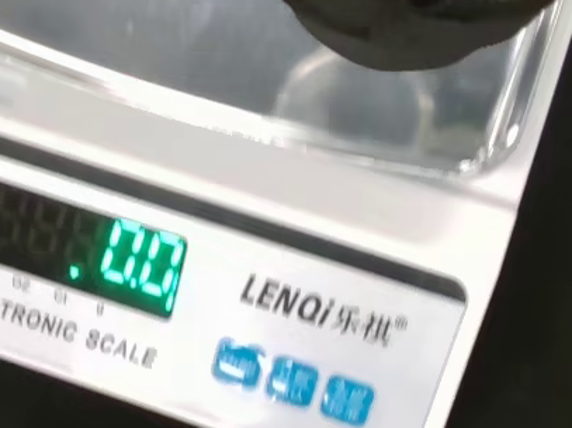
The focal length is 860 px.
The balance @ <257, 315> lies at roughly 9.1 inches from the camera.
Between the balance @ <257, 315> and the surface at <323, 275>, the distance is 0.9 inches.
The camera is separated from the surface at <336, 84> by 8.6 inches.
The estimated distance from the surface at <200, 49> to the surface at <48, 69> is 1.5 inches.
